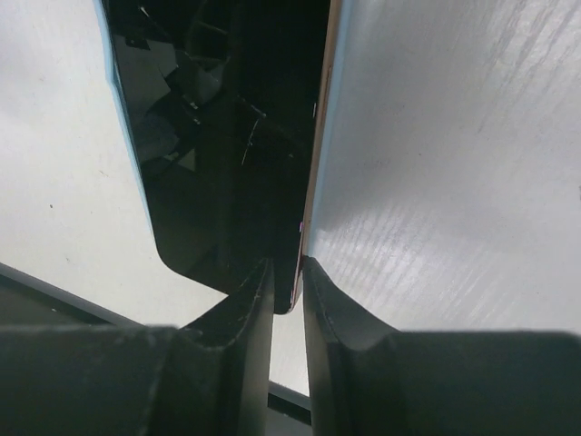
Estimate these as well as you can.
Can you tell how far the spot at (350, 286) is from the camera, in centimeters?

The camera is 16.9 centimeters from the spot at (350, 286).

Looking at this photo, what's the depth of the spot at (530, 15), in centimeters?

9.1 centimeters or so.

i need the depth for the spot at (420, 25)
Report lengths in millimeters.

The depth is 100 millimeters.

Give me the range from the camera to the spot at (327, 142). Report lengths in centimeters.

Maybe 13.0 centimeters.

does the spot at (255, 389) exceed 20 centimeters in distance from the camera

No.

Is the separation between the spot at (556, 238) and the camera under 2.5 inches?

No.

